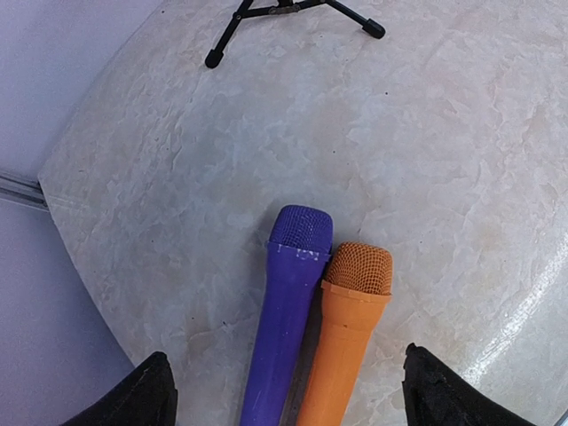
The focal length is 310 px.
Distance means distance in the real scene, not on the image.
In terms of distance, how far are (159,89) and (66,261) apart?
288 millimetres

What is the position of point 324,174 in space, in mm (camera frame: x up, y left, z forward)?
(32, -33, 258)

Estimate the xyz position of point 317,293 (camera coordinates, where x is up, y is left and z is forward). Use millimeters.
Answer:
(-60, -24, 230)

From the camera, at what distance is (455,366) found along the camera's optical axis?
0.195 meters

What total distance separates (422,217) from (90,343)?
1.239 ft

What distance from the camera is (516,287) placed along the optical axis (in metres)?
0.191

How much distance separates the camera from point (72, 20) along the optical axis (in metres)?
0.310

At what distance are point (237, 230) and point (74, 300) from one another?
0.871 ft

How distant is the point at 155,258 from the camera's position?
0.972 ft

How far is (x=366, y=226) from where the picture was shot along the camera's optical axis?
0.239 m

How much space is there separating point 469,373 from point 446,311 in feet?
0.179

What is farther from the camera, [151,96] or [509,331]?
[151,96]

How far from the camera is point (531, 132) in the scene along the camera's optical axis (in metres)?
0.206

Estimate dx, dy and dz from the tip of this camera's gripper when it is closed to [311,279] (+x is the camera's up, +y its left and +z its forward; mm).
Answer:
(7, -16, 112)

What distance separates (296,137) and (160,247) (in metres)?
0.171

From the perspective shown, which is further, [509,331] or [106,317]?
[106,317]

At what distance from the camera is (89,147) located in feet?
1.219

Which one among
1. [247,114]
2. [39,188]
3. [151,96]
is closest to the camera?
[247,114]

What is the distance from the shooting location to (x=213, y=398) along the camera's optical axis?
0.818 ft

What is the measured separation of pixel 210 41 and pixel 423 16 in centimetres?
24.6

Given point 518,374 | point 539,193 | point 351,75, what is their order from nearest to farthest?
1. point 518,374
2. point 539,193
3. point 351,75

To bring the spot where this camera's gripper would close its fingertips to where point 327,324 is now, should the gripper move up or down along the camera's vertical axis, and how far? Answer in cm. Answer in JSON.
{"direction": "down", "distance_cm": 2.2}

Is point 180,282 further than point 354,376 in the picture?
Yes

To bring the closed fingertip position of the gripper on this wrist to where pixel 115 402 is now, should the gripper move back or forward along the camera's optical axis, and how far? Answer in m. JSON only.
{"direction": "back", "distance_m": 0.033}

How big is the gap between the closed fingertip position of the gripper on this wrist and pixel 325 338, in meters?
0.110

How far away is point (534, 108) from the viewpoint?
207 mm

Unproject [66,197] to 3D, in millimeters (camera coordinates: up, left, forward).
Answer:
(23, 310, 370)
